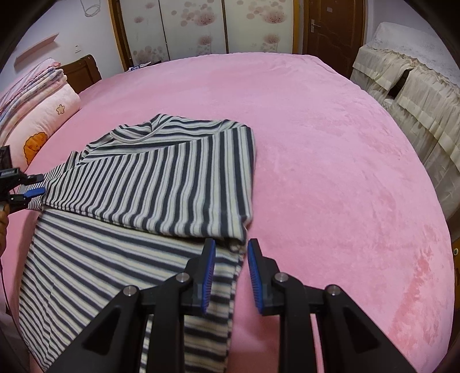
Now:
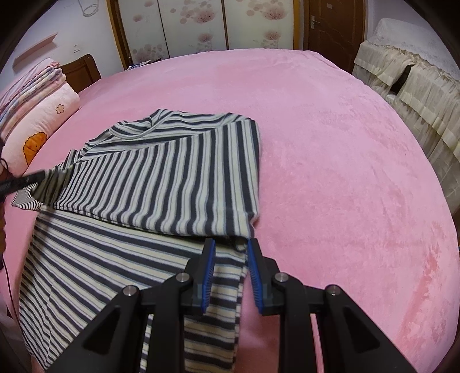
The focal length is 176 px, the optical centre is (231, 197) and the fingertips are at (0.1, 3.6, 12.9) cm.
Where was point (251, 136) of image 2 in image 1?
[246, 142]
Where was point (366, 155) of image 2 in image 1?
[358, 160]
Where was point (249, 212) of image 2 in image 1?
[242, 215]
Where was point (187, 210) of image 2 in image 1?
[184, 212]
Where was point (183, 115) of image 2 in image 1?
[182, 120]
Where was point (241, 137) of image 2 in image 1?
[236, 144]
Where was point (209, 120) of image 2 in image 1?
[206, 126]
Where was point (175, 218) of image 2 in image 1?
[174, 220]
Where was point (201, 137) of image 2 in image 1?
[199, 142]
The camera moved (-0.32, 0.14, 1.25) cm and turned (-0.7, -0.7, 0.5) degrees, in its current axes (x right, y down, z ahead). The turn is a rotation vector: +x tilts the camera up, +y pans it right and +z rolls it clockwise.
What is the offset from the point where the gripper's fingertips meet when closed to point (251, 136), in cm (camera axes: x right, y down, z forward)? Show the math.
In image 1: (246, 142)
Lens distortion: small
Without the rotation = (246, 142) rotated by (0.7, 0.7, -0.5) degrees = (248, 139)
Parallax in x = 248 - 251 = -3 px, too small to triangulate
Depth ≈ 21.9 cm
Right of the camera ≈ 2.5 cm
Down from the camera ≈ -8.0 cm
Offset = (right, down, depth) - fingertips = (2.5, -8.0, 21.9) - (0.1, 3.6, 12.9) = (2.4, -11.6, 9.0) cm
If I closed now, would that point be between the fingertips? no
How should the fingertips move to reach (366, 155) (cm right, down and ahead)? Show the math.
In image 1: (358, 160)
Lens distortion: too large to triangulate
Depth ≈ 20.3 cm
Right of the camera ≈ 20.4 cm
Down from the camera ≈ -6.3 cm
Offset = (right, down, depth) - fingertips = (20.4, -6.3, 20.3) - (0.1, 3.6, 12.9) = (20.3, -9.9, 7.4) cm
If I closed now, would that point be between the fingertips? no
